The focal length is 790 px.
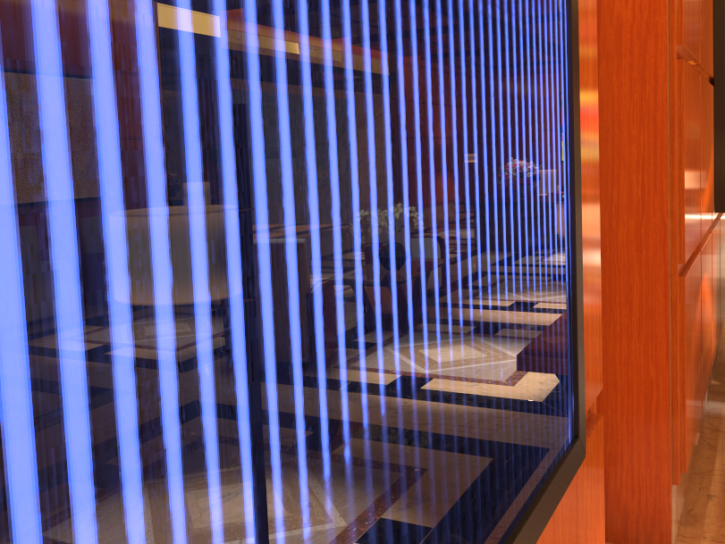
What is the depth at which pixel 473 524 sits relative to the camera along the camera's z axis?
69cm

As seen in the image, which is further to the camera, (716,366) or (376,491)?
(716,366)

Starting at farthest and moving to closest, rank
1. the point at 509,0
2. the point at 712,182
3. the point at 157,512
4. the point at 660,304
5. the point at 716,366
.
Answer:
the point at 716,366 > the point at 712,182 > the point at 660,304 > the point at 509,0 > the point at 157,512

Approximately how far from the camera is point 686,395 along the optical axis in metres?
3.02

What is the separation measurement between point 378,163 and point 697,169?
130 inches

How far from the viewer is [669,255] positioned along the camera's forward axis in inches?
114

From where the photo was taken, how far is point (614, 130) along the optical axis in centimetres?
291

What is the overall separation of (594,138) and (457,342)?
869 mm

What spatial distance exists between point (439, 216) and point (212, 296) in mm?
279

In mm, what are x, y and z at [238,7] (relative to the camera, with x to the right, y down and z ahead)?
(-58, -124, 364)

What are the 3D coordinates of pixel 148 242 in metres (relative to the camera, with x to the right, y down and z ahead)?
(-0.09, -0.01, 0.32)

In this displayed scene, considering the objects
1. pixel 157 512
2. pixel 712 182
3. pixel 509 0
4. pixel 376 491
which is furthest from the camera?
pixel 712 182

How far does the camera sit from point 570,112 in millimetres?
975

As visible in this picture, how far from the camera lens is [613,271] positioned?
2996 millimetres

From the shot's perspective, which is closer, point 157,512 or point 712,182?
point 157,512

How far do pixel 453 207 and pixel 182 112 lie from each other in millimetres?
330

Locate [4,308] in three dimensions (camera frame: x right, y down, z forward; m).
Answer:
(-0.12, 0.01, 0.26)

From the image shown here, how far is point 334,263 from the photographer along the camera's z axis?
0.46 metres

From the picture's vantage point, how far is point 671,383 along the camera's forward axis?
2.99 metres

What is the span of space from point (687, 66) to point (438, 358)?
9.02 feet

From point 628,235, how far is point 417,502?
258cm

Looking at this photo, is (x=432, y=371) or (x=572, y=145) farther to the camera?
(x=572, y=145)

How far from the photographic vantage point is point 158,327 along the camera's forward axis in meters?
0.33
